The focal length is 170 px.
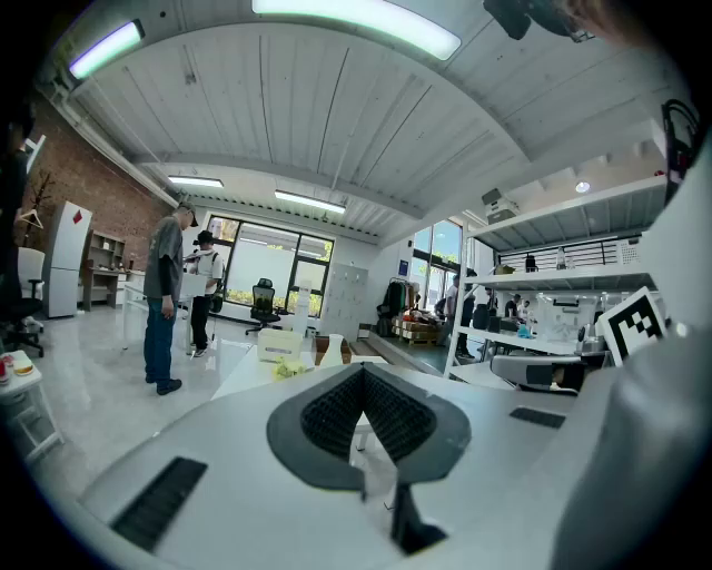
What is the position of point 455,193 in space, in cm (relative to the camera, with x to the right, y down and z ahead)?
(140.1, -129.5, 206.3)

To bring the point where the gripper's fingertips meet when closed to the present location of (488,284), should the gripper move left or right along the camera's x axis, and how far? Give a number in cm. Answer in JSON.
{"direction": "right", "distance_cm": 104.7}

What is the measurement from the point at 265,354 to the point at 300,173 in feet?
8.127

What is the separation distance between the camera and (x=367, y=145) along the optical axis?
1.625 meters

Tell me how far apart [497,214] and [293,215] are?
401.4cm

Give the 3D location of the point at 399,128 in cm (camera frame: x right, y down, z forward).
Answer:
(42.0, -156.6, 132.3)

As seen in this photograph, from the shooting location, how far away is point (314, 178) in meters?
2.208

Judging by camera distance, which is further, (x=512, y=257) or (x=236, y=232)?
(x=236, y=232)

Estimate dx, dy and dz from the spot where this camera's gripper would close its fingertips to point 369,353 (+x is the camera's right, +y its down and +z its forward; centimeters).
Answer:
(19.7, 122.5, 277.6)

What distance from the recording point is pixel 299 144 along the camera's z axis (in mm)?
1686

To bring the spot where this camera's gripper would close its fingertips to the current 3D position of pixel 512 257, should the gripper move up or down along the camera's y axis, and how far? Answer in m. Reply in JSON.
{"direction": "up", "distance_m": 0.323}

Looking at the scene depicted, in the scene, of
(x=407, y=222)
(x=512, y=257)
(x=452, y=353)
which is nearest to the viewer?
(x=452, y=353)

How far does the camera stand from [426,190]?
7.373 feet

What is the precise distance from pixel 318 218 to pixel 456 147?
129.42 inches

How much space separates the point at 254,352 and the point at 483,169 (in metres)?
2.769

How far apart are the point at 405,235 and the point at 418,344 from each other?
234.5cm

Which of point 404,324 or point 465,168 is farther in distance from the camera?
point 404,324

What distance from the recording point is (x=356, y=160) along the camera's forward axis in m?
1.915

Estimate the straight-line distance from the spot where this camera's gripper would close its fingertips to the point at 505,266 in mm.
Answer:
1626

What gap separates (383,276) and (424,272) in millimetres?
1570

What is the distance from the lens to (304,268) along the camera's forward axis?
13.601 ft

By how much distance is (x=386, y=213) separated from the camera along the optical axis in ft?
10.501

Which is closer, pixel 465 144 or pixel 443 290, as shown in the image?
pixel 465 144

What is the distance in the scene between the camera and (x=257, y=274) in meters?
3.802

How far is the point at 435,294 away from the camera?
5.276 meters

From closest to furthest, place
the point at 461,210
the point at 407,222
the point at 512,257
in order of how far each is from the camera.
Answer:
the point at 512,257
the point at 461,210
the point at 407,222

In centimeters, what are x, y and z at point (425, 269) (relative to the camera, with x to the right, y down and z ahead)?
(216.1, -41.0, 519.5)
